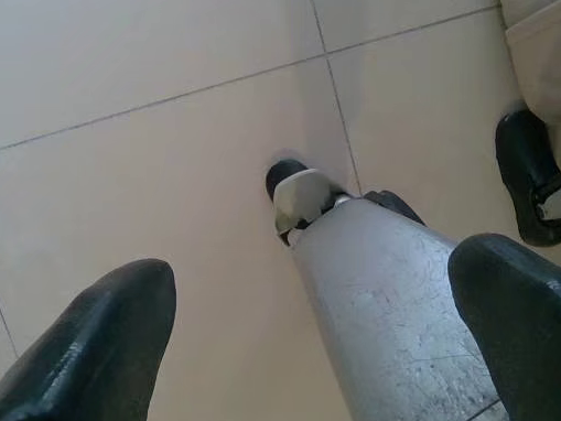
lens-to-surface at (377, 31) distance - 61.7 cm.
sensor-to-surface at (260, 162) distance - 63.8 cm.
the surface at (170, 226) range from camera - 65.1 cm.
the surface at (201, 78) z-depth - 62.4 cm.
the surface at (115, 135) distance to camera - 63.7 cm.
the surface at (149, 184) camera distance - 64.5 cm.
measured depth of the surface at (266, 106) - 63.0 cm.
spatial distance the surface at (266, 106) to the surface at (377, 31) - 18.1 cm.
